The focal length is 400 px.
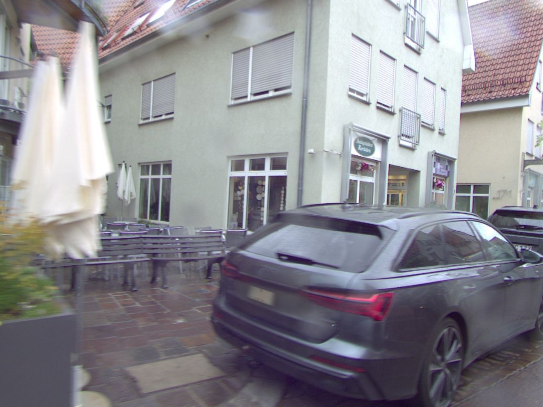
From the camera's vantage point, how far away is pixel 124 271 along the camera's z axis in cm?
582

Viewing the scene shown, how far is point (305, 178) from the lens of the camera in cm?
929

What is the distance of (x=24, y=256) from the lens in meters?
2.16

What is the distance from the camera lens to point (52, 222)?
218 cm

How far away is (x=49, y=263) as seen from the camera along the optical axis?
261 cm

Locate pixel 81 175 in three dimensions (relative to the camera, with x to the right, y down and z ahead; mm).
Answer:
(-1096, -158, 2242)

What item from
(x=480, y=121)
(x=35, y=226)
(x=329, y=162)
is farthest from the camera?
(x=480, y=121)

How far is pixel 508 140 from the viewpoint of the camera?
17893mm

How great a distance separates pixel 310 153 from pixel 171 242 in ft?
11.9

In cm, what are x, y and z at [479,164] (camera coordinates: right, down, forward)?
(904, -164, 1855)

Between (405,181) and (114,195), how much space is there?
10.7 meters

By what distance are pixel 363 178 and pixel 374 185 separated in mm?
358

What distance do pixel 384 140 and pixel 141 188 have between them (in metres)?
8.80

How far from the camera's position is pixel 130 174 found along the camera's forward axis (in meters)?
14.6

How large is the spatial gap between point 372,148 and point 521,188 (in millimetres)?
10859

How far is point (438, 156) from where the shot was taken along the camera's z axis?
44.6ft

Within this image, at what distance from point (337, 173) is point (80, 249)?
7.75 m

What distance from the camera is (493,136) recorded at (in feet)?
59.9

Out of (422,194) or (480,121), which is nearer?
(422,194)

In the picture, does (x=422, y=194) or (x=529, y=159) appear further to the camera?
(x=529, y=159)

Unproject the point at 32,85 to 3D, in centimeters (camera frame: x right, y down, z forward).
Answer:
(-189, -90, 304)

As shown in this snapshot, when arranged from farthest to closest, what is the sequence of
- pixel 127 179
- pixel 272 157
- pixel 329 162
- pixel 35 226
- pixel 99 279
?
pixel 127 179 → pixel 272 157 → pixel 329 162 → pixel 99 279 → pixel 35 226

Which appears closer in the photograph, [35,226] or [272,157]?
[35,226]
